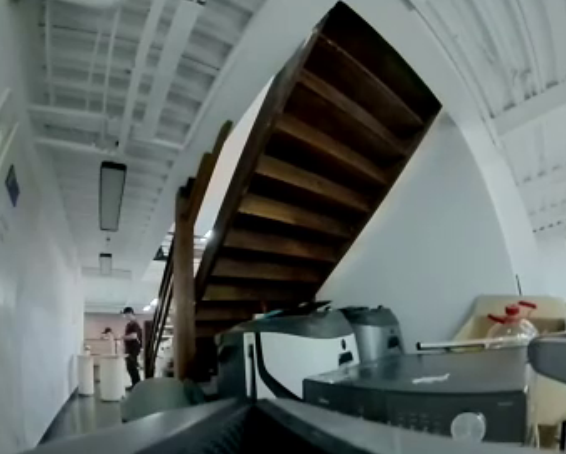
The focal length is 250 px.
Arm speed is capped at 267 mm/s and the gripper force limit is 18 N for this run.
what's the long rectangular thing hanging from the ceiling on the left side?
It looks like a hanging light fixture.
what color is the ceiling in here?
The ceiling is white.
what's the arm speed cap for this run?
The arm speed is capped at 267 mm/s.
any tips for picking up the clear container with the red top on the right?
Grip it gently around the body and keep it upright, since it may hold liquid and the red top might not be secure.
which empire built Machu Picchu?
The Inca Empire
Okay, the spot at pixel (353, 341) versus the wooden staircase at (308, 162): which one's closer to the camera?
The spot at pixel (353, 341).
